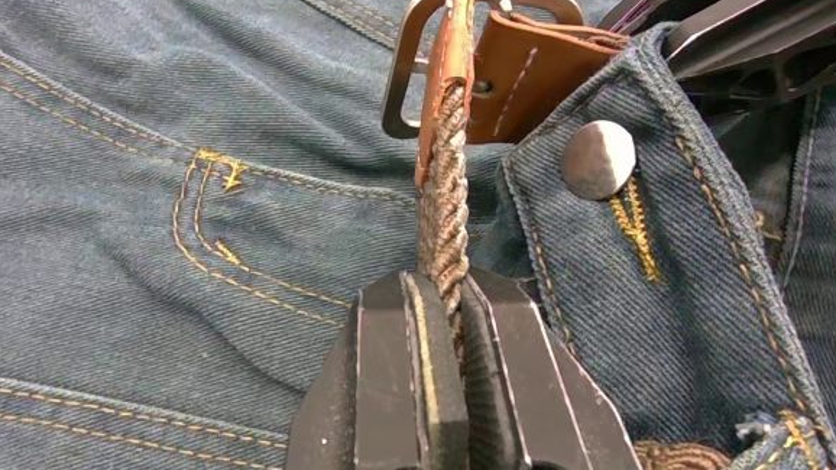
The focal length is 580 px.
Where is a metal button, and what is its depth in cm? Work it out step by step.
Pixel: (599, 156)
Edge pixels: (569, 189), (627, 132)
Size in the image = √((627 - 569)² + (189 - 132)²) = 81 px
True size ≈ 1.6 cm
Depth = focal length · true size / size in the image = 580 · 1.6 / 81 = 11.5 cm
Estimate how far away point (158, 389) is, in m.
0.155
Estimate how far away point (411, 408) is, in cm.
6.3
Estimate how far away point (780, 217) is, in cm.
17.3
